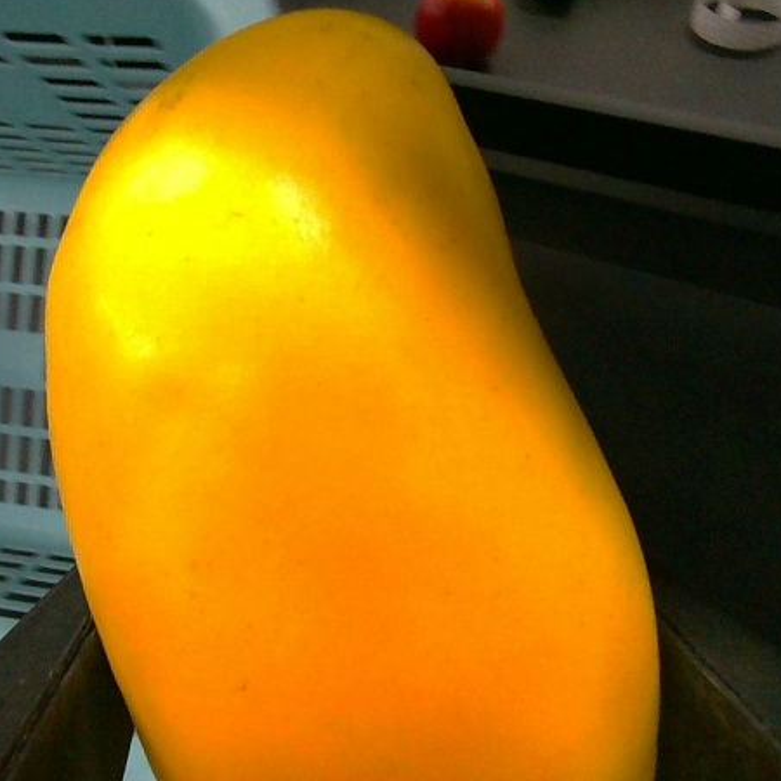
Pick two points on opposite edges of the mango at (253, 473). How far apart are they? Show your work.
Actual size ≈ 5.1 cm
Endpoints: (72, 538), (556, 366)
Size in pixels = √((556 - 72)² + (538 - 366)²) = 514 px
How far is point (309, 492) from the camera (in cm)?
6.2
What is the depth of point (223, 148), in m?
0.064
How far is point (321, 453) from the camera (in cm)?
6.2
